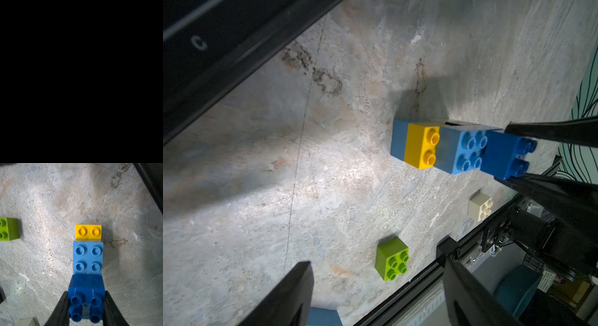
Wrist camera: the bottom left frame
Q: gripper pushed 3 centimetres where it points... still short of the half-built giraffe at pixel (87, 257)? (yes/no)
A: no
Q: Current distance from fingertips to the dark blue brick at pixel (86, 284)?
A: I estimate 2.4 centimetres.
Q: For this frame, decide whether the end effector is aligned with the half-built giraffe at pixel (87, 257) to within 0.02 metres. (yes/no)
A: no
